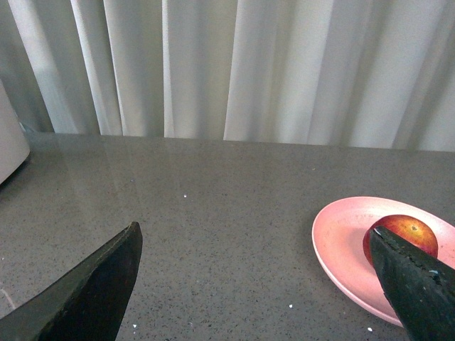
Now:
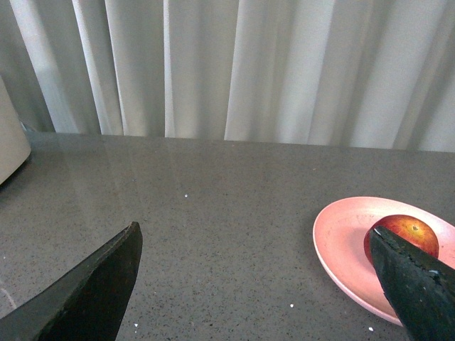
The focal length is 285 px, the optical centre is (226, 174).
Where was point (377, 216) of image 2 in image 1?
[377, 216]
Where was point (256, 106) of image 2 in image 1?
[255, 106]
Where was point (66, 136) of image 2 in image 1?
[65, 136]
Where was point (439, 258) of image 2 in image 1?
[439, 258]
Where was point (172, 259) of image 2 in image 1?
[171, 260]
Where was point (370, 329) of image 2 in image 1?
[369, 329]
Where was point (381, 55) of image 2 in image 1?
[380, 55]
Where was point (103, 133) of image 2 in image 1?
[102, 133]
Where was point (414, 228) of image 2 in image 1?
[413, 228]
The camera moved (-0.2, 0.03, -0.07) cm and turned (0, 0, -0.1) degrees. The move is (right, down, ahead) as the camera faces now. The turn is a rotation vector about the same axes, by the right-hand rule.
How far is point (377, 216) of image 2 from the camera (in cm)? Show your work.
In image 1: (377, 216)
Lens distortion: small
Without the rotation = (377, 216) rotated by (0, 0, 0.1) degrees = (377, 216)
Parallax in x = 377 - 377 = 0 px, too small to triangulate
Estimated depth ~ 46.5 cm
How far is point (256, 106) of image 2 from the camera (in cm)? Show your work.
In image 1: (255, 106)
Lens distortion: small
Without the rotation = (255, 106) rotated by (0, 0, 0.1) degrees = (255, 106)
Parallax in x = 255 - 256 = -1 px, too small to triangulate
Estimated depth ~ 67.7 cm
